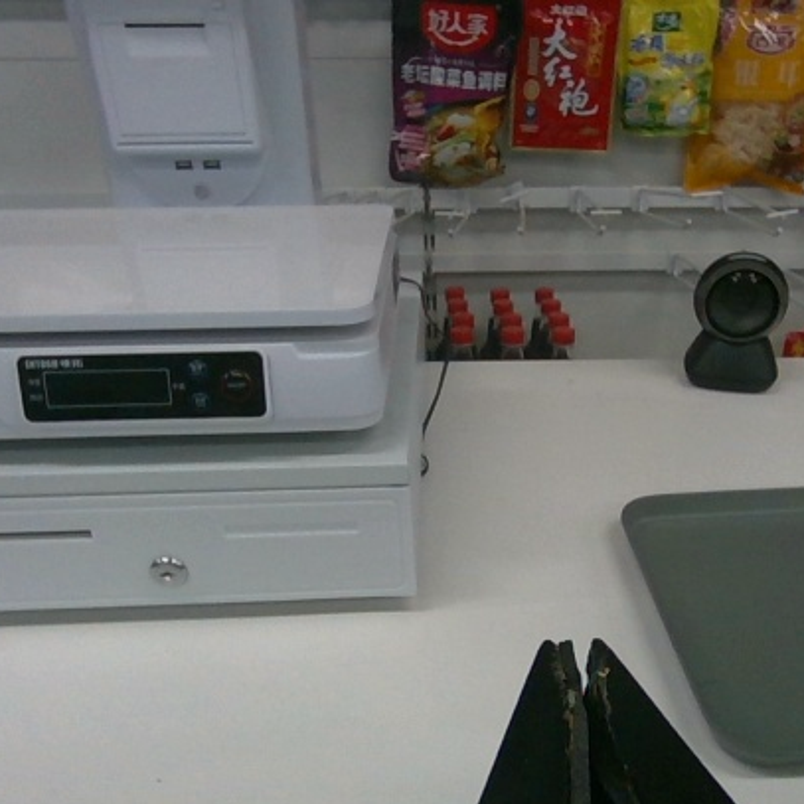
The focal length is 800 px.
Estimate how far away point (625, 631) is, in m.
0.486
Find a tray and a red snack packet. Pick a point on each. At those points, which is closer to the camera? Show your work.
Tray: at (777, 623), depth ≈ 49.0 cm
Red snack packet: at (565, 68), depth ≈ 109.1 cm
Compare the depths: 49.0 < 109.1
Answer: tray
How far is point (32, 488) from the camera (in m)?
0.441
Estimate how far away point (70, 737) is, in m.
0.411
